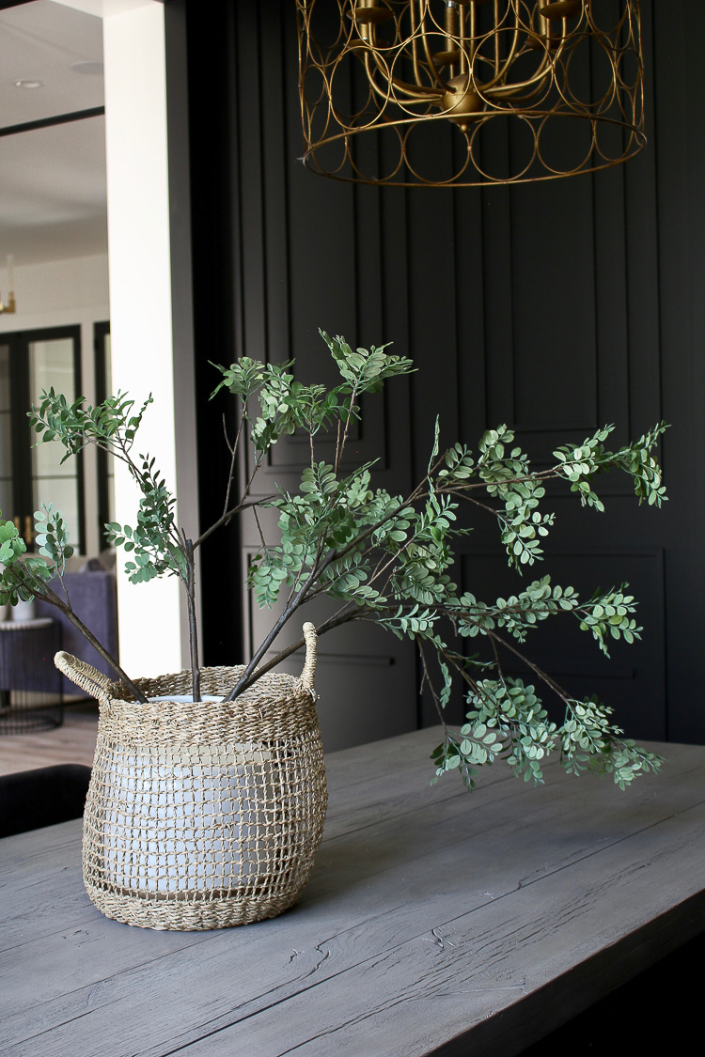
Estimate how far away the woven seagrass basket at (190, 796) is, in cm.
109.8
